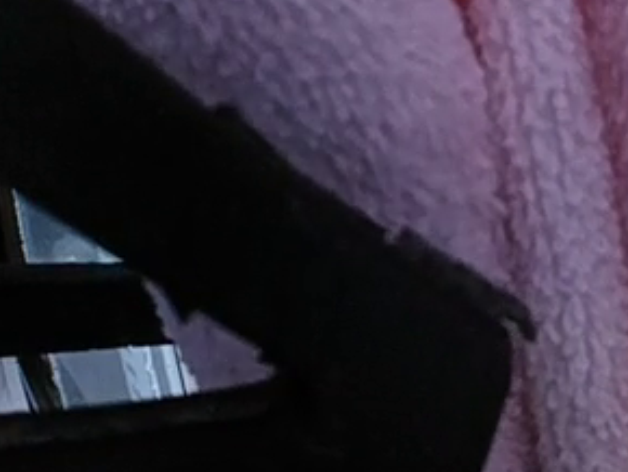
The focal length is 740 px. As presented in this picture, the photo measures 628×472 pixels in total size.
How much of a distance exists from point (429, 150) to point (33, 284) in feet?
0.21

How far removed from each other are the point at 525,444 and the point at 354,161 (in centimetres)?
3.2

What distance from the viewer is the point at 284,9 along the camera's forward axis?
0.186ft

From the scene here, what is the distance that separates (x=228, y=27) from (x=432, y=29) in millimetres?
17

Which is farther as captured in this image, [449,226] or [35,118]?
[449,226]

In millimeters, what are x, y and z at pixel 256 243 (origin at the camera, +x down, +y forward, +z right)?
(0, 46, -4)

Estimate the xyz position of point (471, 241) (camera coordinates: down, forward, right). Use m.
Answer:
(0.001, 0.061, 0.013)

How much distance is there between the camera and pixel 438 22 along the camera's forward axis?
0.06 metres

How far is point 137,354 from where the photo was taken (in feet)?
1.00

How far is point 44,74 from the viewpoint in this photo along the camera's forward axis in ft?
0.13

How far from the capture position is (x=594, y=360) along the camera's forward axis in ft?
0.20

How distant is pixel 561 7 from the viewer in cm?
6.1

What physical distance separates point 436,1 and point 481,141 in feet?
0.04

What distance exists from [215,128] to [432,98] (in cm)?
2.2

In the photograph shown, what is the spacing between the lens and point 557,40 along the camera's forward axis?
61 millimetres

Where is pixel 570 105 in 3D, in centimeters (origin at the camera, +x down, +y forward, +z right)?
(-1.1, 6.1, 2.2)

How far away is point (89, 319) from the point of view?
0.321 feet

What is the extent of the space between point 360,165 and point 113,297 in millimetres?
52

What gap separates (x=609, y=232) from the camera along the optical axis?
0.203ft
